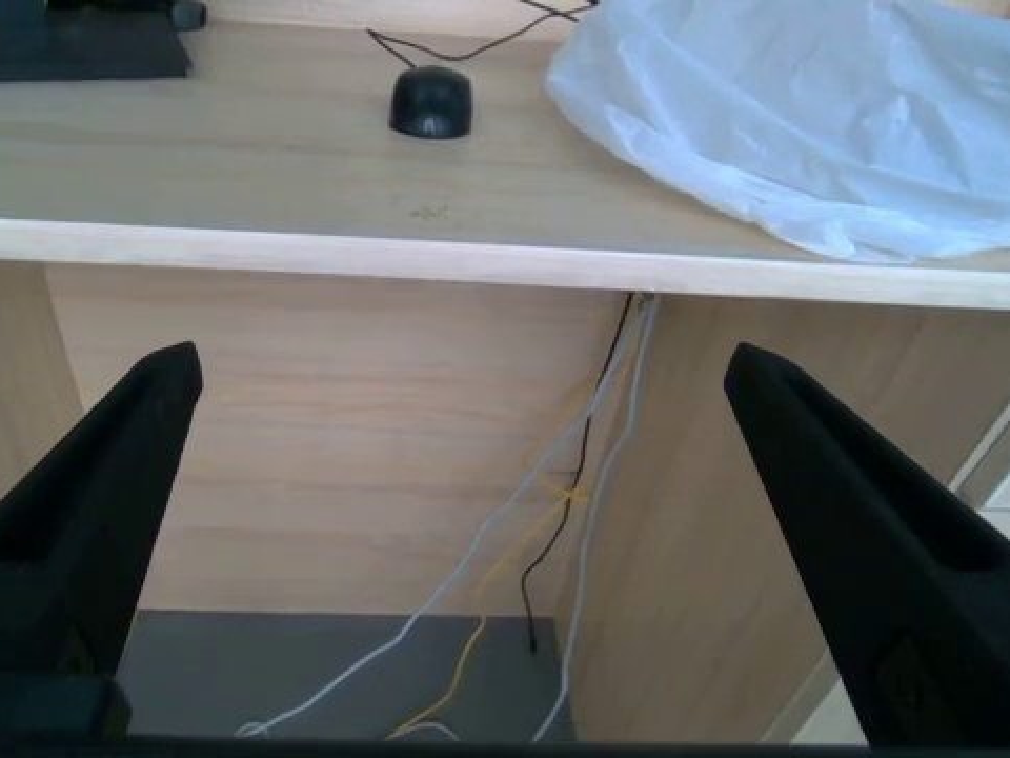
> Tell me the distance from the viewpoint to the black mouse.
414 mm.
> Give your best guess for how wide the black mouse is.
49 mm.
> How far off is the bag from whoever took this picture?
280 mm.
